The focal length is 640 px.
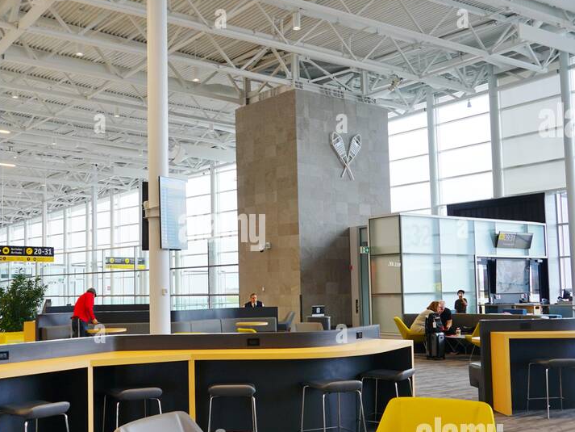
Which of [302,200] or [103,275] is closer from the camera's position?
[302,200]

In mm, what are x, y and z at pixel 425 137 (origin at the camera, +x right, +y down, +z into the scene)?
(4157, -2346, 20254)

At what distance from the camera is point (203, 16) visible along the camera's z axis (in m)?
13.6

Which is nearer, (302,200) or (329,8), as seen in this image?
(329,8)

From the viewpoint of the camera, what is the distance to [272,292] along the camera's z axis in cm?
1579

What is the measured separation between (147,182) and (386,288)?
30.1ft

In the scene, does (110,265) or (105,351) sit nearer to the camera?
(105,351)

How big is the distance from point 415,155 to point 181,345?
15772 mm

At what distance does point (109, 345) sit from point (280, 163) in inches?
425

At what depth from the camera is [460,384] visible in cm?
930

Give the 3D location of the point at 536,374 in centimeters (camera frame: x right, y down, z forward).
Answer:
(297, 191, 786)

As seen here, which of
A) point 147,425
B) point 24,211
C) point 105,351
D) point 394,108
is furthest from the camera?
point 24,211

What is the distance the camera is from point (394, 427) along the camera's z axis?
135 inches

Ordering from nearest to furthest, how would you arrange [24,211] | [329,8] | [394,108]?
[329,8] → [394,108] → [24,211]

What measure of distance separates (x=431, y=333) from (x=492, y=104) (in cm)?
822

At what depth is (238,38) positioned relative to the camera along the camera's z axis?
46.9 feet

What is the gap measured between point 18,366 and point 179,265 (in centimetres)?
1953

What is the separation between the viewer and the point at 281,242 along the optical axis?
1575cm

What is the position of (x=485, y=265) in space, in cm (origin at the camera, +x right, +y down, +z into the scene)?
(497, 128, 1662)

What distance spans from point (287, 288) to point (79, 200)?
69.2 feet

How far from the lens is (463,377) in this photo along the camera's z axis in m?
10.0

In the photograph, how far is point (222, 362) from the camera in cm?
590

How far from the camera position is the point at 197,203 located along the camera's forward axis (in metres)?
26.9
